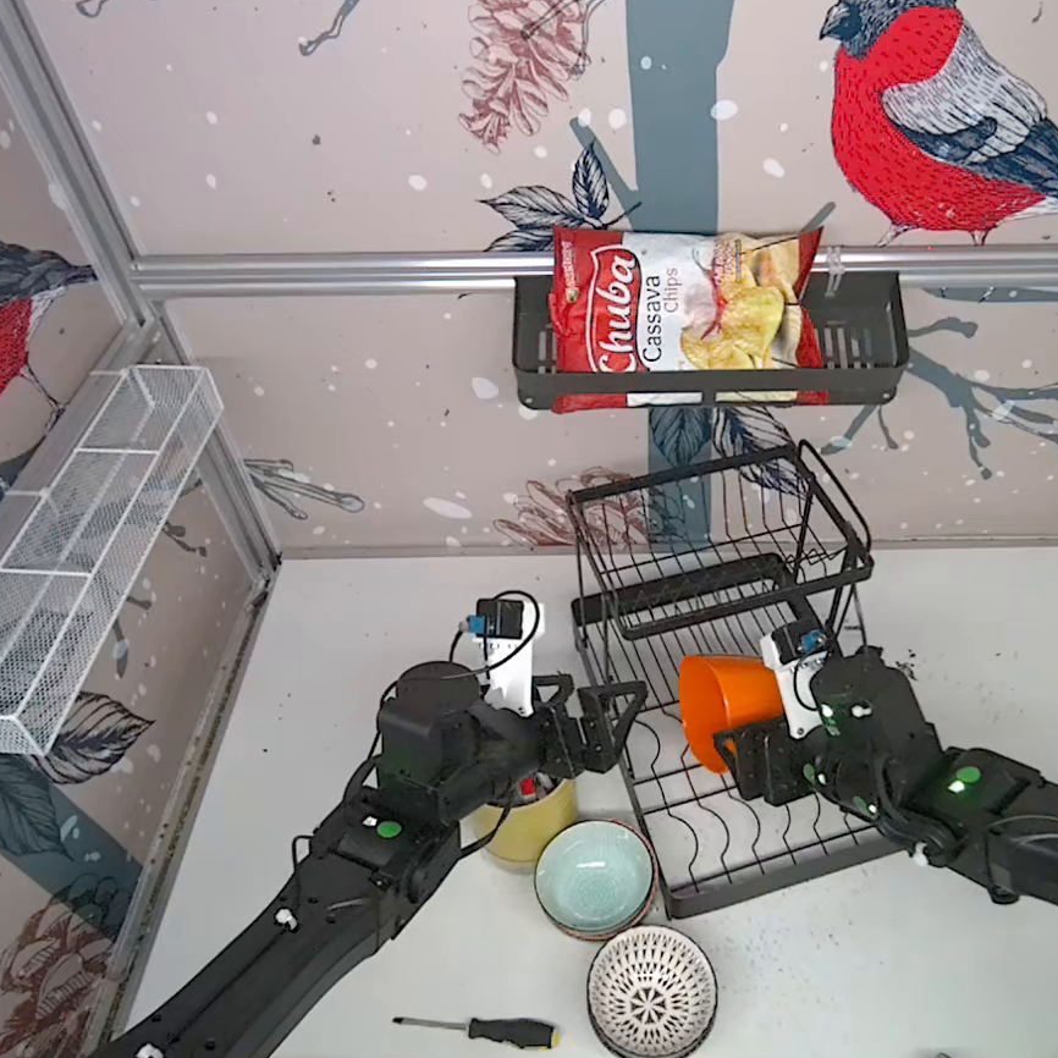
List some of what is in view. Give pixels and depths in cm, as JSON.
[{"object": "white red patterned bowl", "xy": [644, 984], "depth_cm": 81.7}]
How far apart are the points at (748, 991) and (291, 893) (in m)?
0.483
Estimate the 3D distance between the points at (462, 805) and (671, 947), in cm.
28.3
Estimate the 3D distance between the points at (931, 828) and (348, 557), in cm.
94.2
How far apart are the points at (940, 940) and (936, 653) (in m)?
0.371
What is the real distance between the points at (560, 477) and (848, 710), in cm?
68.0
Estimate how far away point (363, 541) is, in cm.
126.4
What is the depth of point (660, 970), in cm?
82.4
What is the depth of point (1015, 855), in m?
0.570
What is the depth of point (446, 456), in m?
1.160
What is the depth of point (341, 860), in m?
0.568
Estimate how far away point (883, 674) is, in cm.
62.1
